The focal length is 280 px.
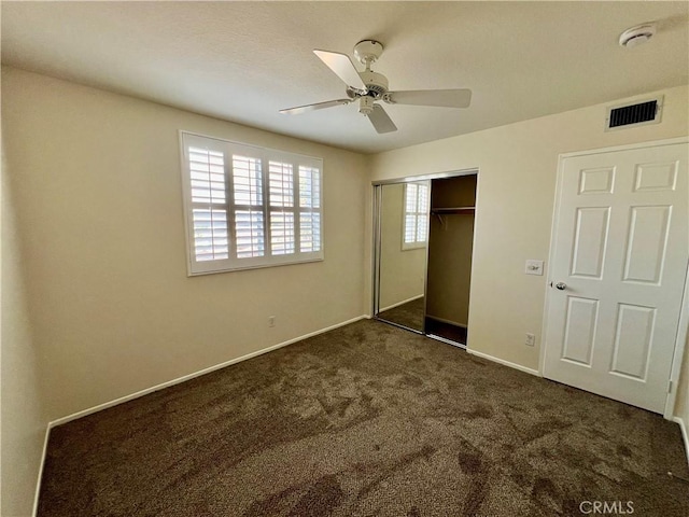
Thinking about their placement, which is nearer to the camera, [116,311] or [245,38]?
[245,38]

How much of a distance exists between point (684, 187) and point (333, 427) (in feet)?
10.3

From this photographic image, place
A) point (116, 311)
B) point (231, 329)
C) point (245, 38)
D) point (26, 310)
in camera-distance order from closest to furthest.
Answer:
point (245, 38)
point (26, 310)
point (116, 311)
point (231, 329)

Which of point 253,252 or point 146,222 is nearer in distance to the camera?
point 146,222

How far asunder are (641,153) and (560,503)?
8.25ft

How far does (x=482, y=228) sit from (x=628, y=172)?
3.88 ft

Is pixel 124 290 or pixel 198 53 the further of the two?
pixel 124 290

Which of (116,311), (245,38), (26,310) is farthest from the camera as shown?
(116,311)

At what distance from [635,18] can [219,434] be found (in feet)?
11.2

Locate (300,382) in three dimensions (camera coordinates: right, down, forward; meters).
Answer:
(-0.42, 1.18, 2.63)

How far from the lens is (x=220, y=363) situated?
290cm

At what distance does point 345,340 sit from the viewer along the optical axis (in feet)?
11.7

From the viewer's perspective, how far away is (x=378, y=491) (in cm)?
155

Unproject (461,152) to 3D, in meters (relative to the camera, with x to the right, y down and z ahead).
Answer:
(1.33, -1.21, 3.14)

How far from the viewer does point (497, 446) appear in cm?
186

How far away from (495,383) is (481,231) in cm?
157

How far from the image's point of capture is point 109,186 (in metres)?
2.14

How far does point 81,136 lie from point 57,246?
815 mm

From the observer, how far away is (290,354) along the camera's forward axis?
125 inches

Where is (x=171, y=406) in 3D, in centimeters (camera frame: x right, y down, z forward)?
(-143, 123, 228)

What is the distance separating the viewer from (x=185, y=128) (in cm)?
248

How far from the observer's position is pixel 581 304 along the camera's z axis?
250 centimetres

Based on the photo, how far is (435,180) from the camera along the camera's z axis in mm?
3678
